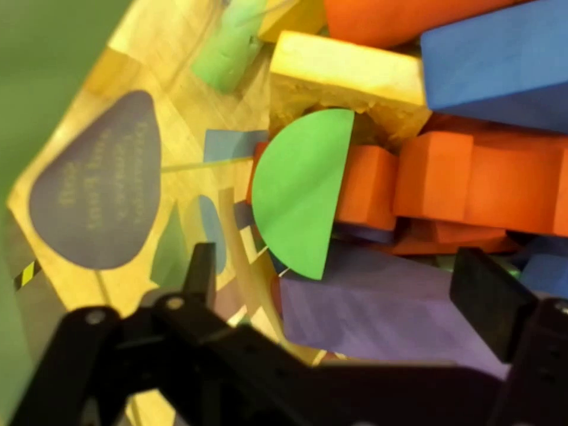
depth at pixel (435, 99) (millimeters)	188
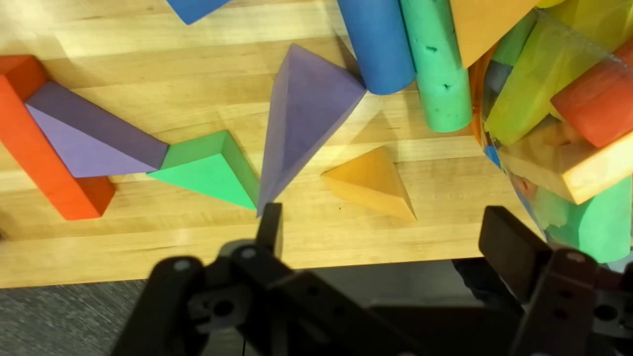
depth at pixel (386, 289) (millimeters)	2288
